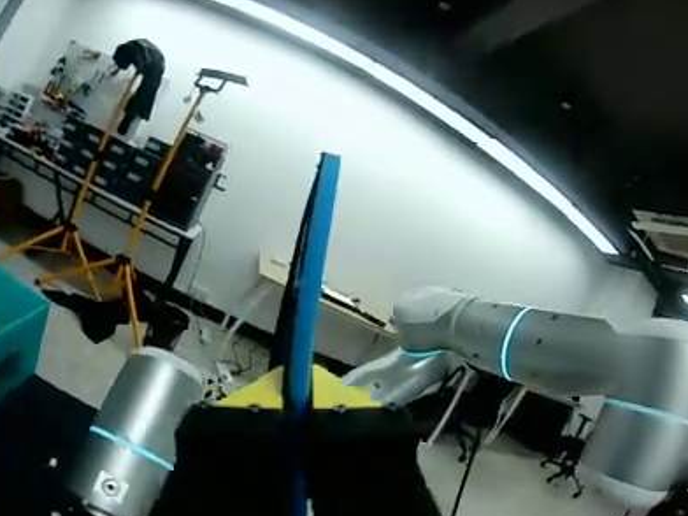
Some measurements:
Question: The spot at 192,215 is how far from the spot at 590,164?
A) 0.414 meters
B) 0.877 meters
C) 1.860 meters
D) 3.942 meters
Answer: D

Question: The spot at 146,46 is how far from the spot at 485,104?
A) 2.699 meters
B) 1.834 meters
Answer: A

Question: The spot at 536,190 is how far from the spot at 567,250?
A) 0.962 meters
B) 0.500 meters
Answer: A

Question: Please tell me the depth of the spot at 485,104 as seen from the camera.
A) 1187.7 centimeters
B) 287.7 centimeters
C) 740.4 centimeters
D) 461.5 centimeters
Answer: B

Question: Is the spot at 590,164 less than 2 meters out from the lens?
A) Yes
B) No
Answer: B

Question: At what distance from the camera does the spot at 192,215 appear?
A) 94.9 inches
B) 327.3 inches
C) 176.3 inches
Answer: A

